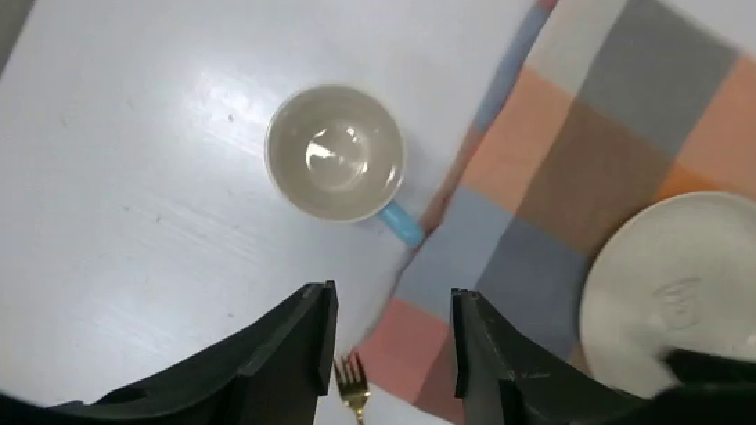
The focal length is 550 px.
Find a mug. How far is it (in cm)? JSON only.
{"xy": [335, 144], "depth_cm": 40.3}
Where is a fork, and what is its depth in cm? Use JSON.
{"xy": [351, 380], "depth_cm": 43.1}
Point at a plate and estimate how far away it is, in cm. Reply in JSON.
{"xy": [705, 274], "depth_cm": 45.6}
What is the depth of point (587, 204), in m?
0.431
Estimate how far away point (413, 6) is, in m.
0.401
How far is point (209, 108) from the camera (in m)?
0.393
